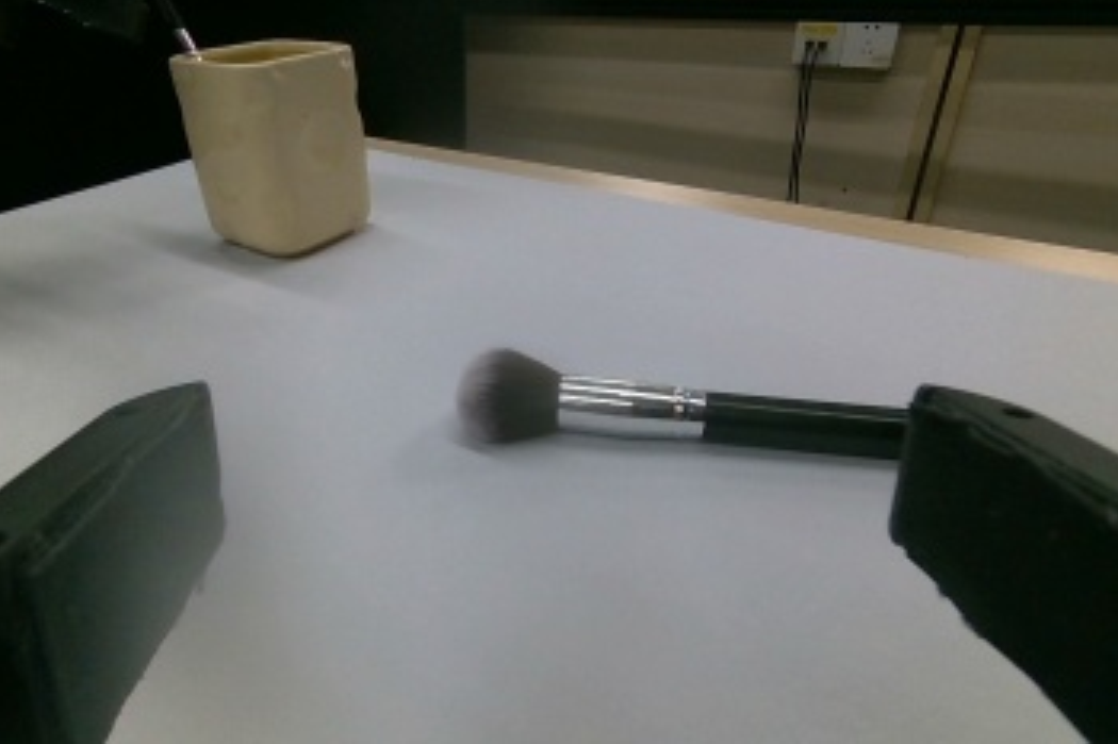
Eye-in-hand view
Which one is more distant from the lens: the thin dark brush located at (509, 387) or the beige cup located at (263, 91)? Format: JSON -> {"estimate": "beige cup"}
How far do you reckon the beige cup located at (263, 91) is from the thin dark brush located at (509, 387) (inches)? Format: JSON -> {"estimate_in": 8.8}
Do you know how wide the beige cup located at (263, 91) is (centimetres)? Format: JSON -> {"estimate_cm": 9.6}
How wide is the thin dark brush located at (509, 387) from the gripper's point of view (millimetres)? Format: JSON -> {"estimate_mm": 34}
